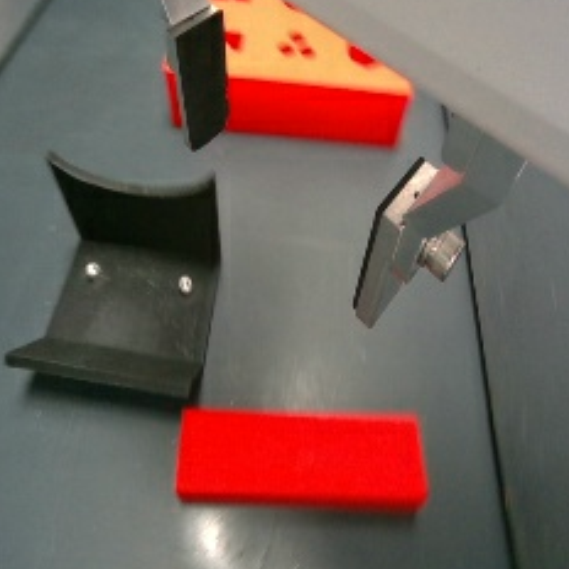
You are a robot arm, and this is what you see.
Operator: How long does the long slim bright-red arch bar at 241,457 measure from end to end?
Robot: About 14.8 centimetres.
